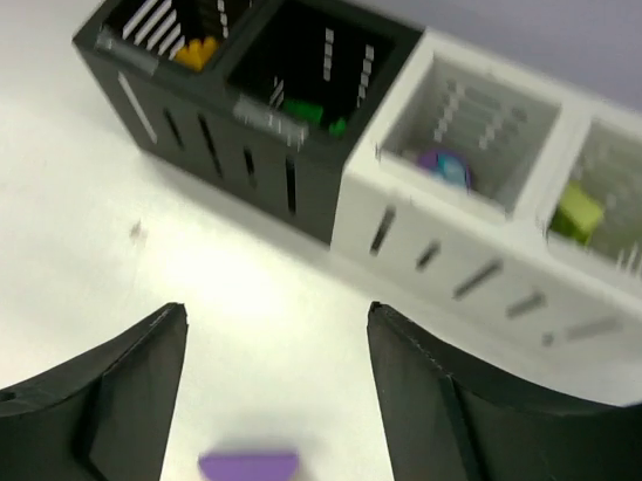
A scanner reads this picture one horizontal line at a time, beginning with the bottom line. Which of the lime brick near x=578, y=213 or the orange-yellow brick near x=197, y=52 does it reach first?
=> the lime brick
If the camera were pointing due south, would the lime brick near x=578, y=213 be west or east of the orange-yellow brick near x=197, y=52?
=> west
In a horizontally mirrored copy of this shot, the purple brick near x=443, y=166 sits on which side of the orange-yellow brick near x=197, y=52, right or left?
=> left
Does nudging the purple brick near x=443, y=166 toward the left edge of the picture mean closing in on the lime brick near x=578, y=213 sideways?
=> no
